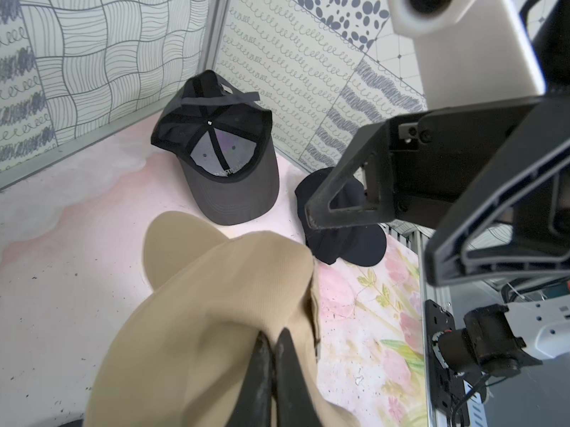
1. how far away is the point at 3,383 from the camera in this shot
Options: 33.5 centimeters | 78.1 centimeters | 51.2 centimeters | 22.0 centimeters
22.0 centimeters
2. What's the distance to the point at 247,133 from the camera position?
Options: 84.9 centimeters | 50.6 centimeters
50.6 centimeters
3. Give the depth of the point at 92,35 relative to the camera.
Options: 33.0 centimeters | 67.8 centimeters | 16.1 centimeters
33.0 centimeters
4. How much distance separates the camera from the point at 556,311?
Options: 8.1 centimeters | 36.2 centimeters | 17.2 centimeters
36.2 centimeters
5. What distance separates the point at 407,182 from the camera?
Options: 16.9 centimeters | 9.5 centimeters | 30.0 centimeters
16.9 centimeters
